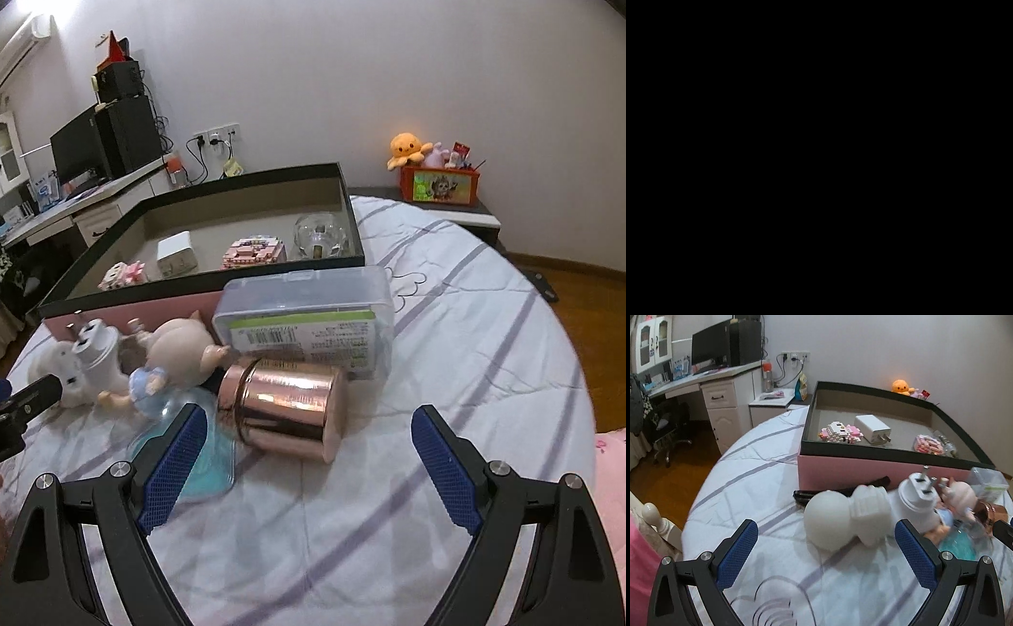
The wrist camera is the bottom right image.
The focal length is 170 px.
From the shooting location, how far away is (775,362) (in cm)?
117.1

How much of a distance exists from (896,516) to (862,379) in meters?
1.362

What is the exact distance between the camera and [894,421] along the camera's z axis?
316 millimetres

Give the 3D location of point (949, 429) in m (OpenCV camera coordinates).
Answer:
(0.261, -0.086, 0.256)

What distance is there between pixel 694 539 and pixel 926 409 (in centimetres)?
47.3

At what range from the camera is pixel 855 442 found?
214 millimetres

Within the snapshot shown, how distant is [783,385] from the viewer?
1306mm

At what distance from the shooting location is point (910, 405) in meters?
0.319

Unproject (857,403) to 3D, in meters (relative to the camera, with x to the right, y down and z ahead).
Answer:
(0.077, -0.143, 0.327)

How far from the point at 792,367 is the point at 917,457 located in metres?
1.398

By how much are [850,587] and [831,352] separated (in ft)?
4.677

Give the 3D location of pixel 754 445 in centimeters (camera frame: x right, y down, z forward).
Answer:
(-9.6, -3.7, 22.4)

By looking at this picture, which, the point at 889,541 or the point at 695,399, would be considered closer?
the point at 889,541

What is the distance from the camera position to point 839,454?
0.143 meters

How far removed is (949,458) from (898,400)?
9.06 inches

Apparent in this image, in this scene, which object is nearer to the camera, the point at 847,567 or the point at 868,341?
the point at 847,567

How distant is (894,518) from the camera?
0.127 metres

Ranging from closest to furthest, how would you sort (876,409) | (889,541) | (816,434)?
(889,541)
(816,434)
(876,409)

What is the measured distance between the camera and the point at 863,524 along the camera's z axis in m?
0.107

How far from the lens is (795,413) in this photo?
308 mm

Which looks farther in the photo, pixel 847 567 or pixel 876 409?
pixel 876 409

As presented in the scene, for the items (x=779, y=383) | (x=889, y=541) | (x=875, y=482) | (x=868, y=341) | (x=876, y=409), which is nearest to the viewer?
(x=889, y=541)

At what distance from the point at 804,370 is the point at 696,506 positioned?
4.550 ft
